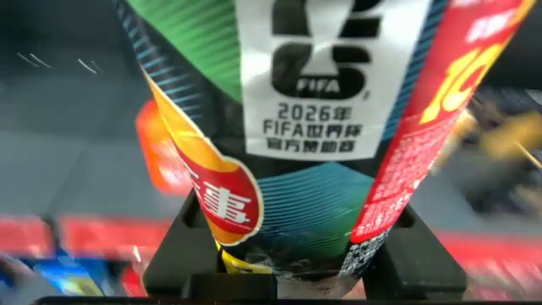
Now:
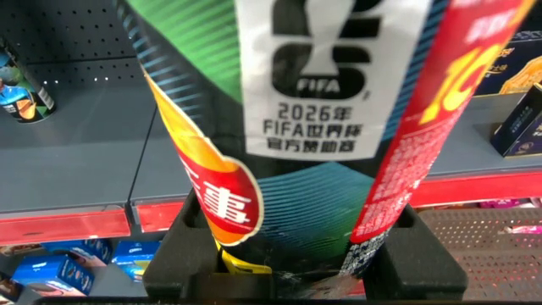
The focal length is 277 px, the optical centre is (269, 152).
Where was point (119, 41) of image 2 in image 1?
[100, 31]
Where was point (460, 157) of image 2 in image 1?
[444, 220]
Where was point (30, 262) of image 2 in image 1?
out of view
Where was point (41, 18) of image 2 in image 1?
out of view
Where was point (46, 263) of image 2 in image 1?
out of view
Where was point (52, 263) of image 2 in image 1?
out of view
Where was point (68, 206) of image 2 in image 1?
out of view
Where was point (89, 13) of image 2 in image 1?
out of view
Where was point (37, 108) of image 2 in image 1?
out of view
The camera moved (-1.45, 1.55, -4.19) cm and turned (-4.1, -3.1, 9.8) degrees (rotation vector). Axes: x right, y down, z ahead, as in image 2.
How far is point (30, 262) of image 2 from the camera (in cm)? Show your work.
Same point in image 1: out of view, so can't triangulate
Depth by eye: about 59.5 cm
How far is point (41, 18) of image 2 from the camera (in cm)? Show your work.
Same point in image 1: out of view, so can't triangulate
Depth by eye: about 43.0 cm
